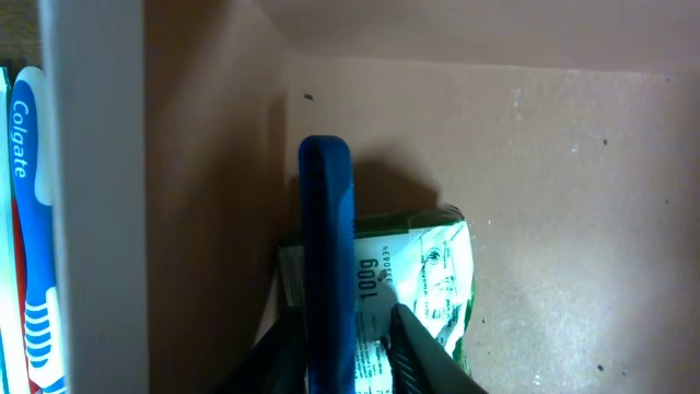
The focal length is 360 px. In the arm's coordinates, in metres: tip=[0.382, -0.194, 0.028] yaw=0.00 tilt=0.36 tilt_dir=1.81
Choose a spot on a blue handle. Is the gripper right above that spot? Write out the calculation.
Blue handle: pixel (326, 208)
Going straight down, the gripper lands at: (347, 323)
Error right in the image ≈ -0.005 m
Error up in the image ≈ 0.032 m
Image right, in the arm's axes = (cos(yaw), sin(yaw)) = (cos(0.00), sin(0.00)) = (1.000, 0.000)
Image up, in the arm's axes = (-sin(yaw), cos(yaw)) = (0.000, 1.000)
Move = error right × image right + error up × image up = -0.005 × (1.000, 0.000) + 0.032 × (0.000, 1.000) = (-0.005, 0.032) m
Goal = tip + move = (0.382, -0.194) + (-0.005, 0.032) = (0.377, -0.162) m
Length of the move = √((-0.005)² + 0.032²) = 0.032 m
Lined up (within 0.02 m)? 0.032 ≥ 0.02, so no
